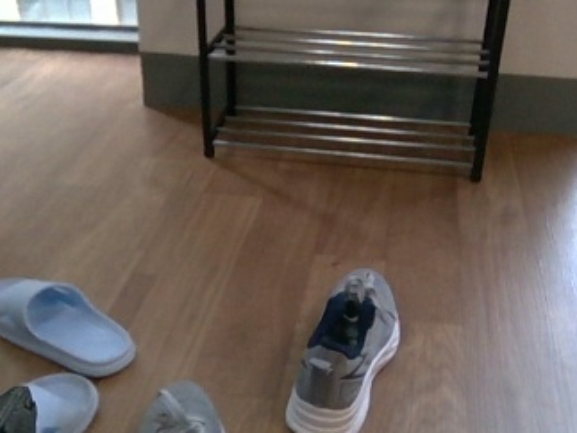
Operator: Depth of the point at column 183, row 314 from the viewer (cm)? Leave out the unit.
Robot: 91.3
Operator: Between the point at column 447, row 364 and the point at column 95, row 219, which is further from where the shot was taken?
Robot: point at column 95, row 219
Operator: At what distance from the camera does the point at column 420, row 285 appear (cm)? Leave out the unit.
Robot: 98.0
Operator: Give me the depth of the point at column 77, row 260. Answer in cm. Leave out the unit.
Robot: 101.2
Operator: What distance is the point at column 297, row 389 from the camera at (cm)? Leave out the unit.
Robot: 73.8
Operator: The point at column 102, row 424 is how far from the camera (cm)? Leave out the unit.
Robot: 74.9
